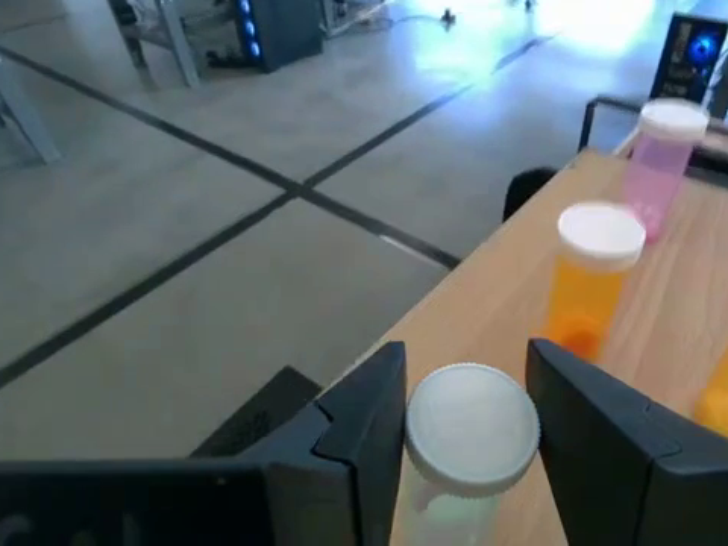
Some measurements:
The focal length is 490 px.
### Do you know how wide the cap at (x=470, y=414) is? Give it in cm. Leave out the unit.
2.5

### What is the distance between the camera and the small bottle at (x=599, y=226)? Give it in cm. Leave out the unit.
15.1

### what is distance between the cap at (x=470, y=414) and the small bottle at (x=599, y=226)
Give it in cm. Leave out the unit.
8.3

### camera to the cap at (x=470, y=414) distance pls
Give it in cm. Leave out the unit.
9.4

